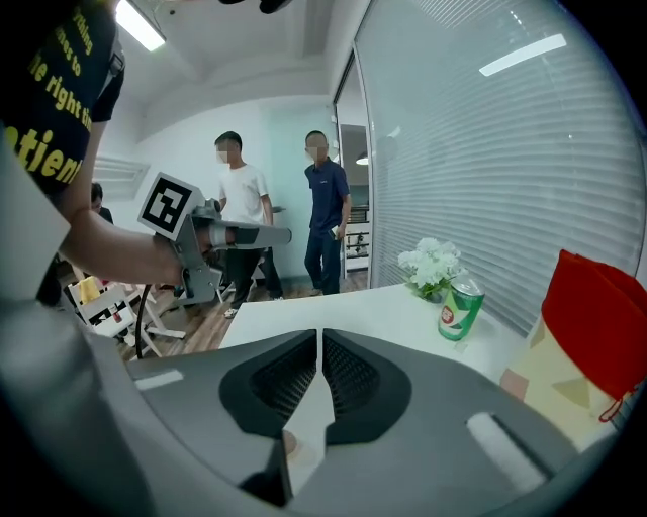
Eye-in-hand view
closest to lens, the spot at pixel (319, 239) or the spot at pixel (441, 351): the spot at pixel (441, 351)
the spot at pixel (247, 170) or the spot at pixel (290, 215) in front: the spot at pixel (247, 170)
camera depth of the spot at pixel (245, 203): 121 cm
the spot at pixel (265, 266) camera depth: 154 cm
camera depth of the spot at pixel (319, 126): 149 cm
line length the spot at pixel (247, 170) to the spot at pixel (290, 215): 73 cm
